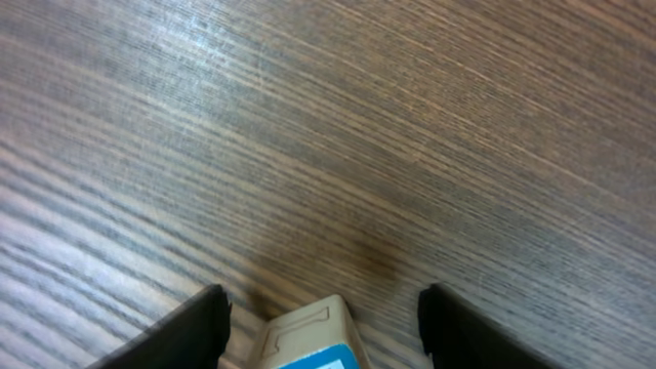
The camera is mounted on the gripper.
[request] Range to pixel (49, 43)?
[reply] 0.103 meters
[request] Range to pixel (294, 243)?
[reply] 0.108 meters
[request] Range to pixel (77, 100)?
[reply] 0.104 meters
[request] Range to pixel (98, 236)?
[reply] 0.107 meters
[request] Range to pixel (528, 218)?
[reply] 0.108 meters
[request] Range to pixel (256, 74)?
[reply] 0.105 meters
